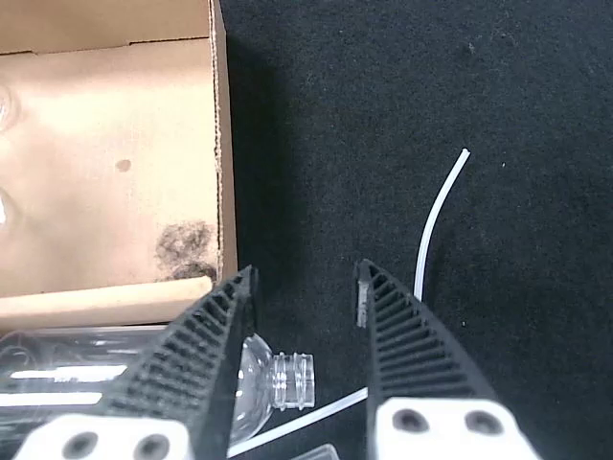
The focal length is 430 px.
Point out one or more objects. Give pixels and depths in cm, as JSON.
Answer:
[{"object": "thin white tube", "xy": [435, 216], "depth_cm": 19.7}]

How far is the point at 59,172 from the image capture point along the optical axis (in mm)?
208

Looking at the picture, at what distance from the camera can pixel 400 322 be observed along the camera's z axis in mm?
110

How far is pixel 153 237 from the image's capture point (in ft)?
0.642

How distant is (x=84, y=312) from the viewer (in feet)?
0.479

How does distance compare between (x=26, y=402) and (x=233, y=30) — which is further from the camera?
(x=233, y=30)

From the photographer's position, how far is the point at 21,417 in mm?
148

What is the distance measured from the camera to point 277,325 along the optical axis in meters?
0.183

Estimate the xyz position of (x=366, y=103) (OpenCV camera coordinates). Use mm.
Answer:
(32, -60, 217)

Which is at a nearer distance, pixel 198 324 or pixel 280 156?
pixel 198 324

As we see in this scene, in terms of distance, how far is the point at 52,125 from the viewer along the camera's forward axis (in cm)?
21.6

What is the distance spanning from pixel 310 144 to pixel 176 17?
0.295ft

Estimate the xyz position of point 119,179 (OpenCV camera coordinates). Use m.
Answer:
(-0.086, -0.021, 0.206)

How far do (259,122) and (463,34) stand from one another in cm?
11.7

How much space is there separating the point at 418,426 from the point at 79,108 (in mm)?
214

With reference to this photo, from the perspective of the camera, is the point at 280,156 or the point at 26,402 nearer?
the point at 26,402

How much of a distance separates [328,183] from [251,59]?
0.081 metres

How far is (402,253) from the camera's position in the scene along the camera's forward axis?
192mm
